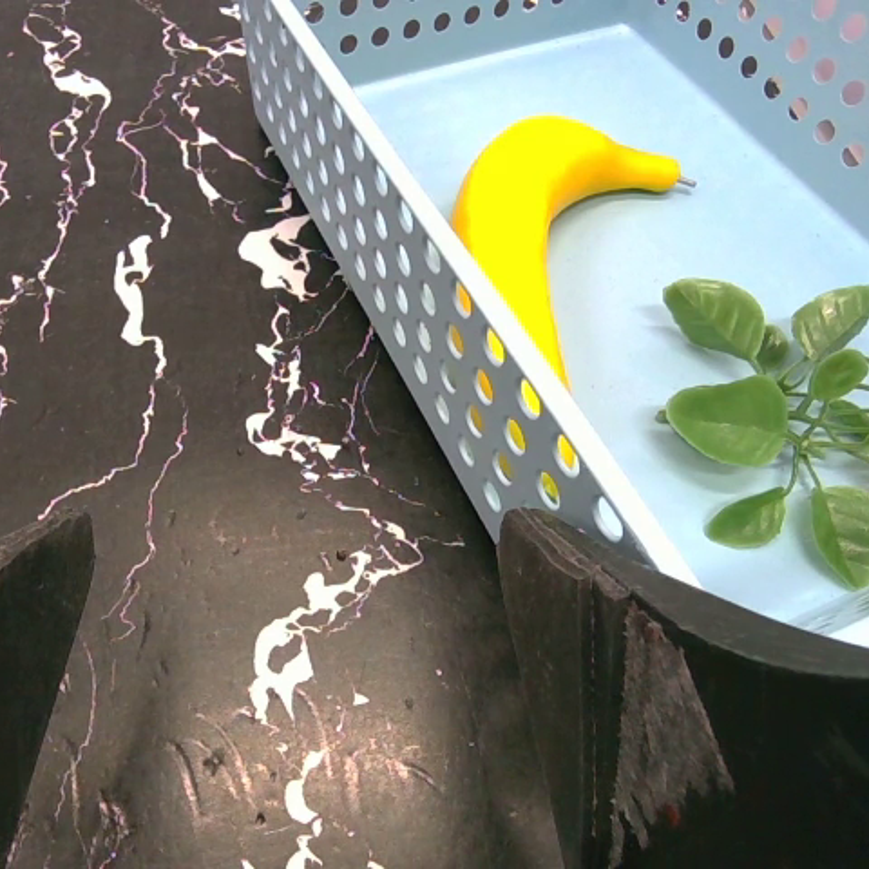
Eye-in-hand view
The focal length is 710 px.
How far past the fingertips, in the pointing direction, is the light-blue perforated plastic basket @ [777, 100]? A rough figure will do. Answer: Roughly 20 cm
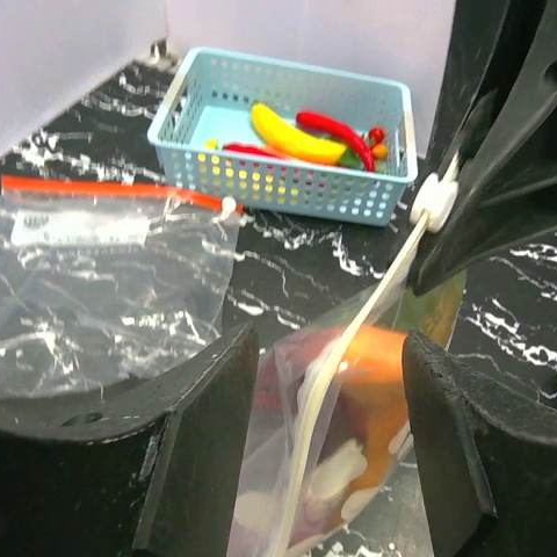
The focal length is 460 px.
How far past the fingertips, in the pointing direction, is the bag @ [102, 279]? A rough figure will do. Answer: Roughly 21 cm
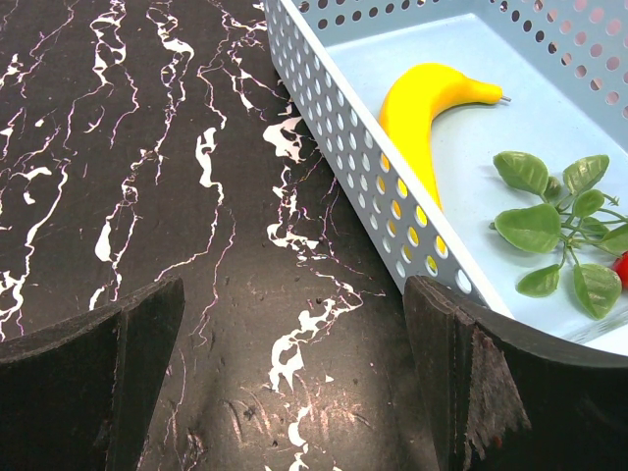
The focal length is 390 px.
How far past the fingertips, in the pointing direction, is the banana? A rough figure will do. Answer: Roughly 15 cm
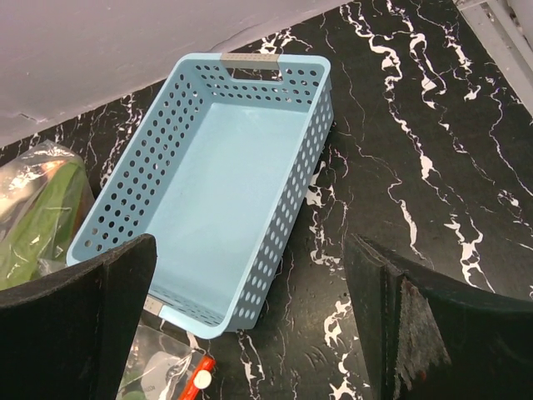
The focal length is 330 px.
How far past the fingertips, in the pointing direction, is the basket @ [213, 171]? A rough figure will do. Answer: Roughly 23 cm
